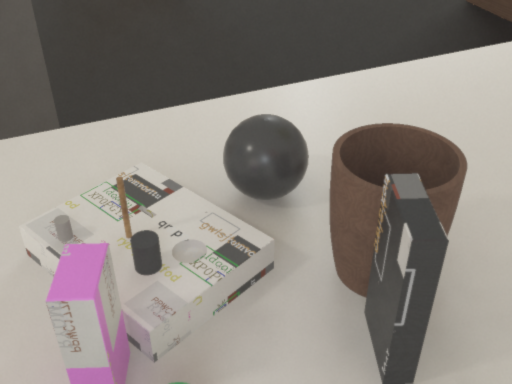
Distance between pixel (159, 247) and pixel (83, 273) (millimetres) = 85
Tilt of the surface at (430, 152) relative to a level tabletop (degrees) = 89
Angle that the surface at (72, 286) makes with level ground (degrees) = 0
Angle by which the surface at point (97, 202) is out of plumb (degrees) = 90
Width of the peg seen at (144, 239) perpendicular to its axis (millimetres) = 17
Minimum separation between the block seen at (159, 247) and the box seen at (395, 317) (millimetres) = 69
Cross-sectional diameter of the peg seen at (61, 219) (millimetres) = 10
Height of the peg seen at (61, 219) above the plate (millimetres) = 15
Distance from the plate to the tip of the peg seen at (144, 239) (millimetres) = 22
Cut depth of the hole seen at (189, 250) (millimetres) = 7
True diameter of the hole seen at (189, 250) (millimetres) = 23
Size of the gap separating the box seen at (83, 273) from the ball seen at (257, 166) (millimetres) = 148
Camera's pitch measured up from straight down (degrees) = 54
